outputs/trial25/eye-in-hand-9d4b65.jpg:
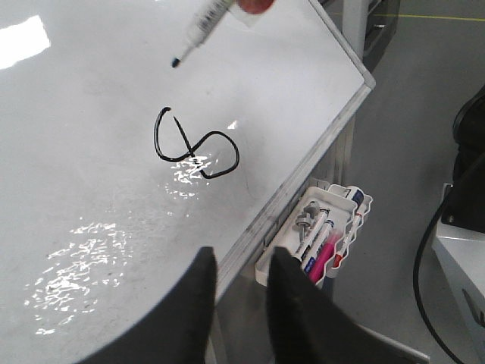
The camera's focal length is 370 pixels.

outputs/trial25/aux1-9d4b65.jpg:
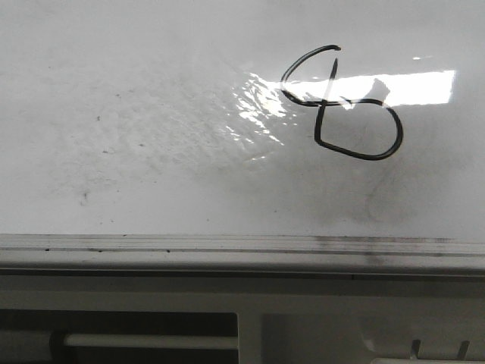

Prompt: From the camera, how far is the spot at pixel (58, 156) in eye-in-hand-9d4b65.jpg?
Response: 28.4 cm

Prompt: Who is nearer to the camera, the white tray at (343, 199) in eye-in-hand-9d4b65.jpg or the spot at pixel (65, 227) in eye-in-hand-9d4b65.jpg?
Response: the spot at pixel (65, 227) in eye-in-hand-9d4b65.jpg

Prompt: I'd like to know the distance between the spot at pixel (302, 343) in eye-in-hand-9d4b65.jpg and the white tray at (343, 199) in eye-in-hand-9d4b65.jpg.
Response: 57.2 cm

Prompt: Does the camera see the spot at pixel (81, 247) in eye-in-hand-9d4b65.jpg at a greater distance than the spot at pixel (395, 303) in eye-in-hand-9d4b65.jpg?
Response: no

